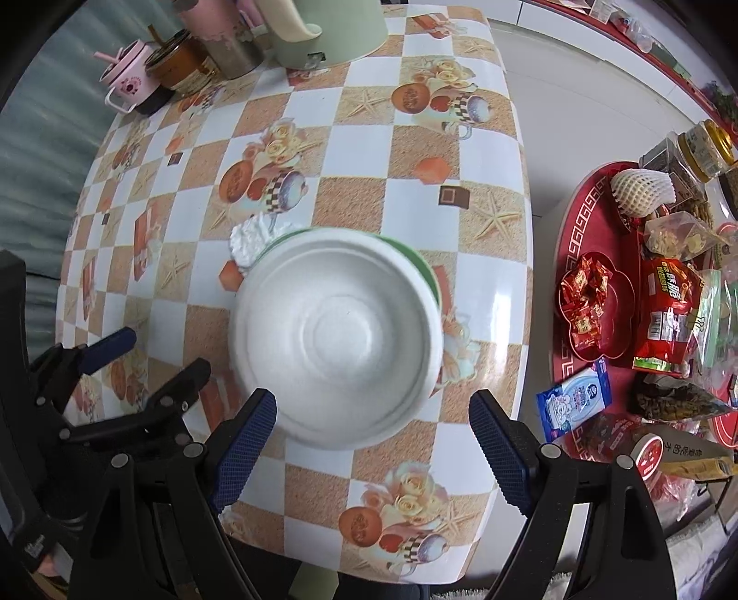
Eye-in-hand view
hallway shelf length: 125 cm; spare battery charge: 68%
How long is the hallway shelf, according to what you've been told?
The hallway shelf is 125 cm long.
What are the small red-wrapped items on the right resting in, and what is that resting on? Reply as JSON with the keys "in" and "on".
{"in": "red flower-shaped dish", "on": "red tray"}
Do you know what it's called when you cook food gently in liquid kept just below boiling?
Simmering
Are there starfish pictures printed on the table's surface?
Yes, starfish are printed on some of its squares.
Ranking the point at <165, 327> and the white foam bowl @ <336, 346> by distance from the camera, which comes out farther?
the point at <165, 327>
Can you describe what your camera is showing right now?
A round white bowl sits on a table with a checkered, patterned cover, with black gripper parts at the edges and a red tray of snacks off to the right.
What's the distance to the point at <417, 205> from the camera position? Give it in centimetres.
around 22.1 cm
